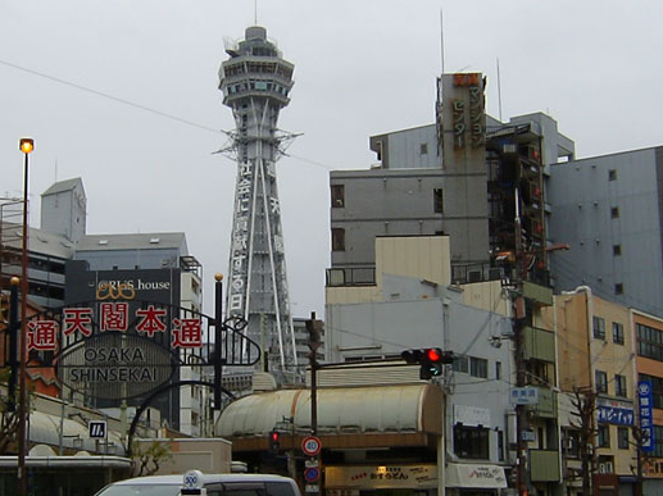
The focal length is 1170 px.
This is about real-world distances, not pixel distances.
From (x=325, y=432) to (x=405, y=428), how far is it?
11.7 feet

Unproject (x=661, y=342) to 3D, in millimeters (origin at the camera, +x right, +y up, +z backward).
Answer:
(20691, -5987, -75063)

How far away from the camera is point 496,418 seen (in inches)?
2169

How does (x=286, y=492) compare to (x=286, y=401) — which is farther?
(x=286, y=401)

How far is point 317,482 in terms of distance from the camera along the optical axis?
35144 mm

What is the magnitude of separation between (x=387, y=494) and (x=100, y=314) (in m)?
14.7

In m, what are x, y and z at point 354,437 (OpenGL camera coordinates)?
(0.96, -7.97, -49.19)

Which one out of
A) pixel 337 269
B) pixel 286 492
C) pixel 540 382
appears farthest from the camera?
pixel 337 269

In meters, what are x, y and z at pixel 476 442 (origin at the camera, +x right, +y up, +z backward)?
(6.48, -8.74, -52.86)

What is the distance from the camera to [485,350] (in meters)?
56.7

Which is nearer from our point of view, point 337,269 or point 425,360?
point 425,360

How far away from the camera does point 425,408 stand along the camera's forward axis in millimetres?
48239

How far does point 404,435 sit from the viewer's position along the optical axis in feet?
159

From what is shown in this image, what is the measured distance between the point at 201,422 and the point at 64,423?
26.9 metres

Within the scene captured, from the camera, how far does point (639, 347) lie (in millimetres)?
71850

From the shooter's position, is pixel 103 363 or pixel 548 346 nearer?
pixel 103 363

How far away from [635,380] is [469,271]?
40.9 feet

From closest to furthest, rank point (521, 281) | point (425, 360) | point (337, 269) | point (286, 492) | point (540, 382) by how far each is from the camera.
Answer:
point (286, 492), point (425, 360), point (521, 281), point (540, 382), point (337, 269)

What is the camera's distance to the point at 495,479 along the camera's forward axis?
172 feet

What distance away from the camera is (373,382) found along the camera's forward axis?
2041 inches

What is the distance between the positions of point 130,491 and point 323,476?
3343 cm

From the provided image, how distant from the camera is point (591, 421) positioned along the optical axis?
58857mm

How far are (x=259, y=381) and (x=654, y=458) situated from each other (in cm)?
2826
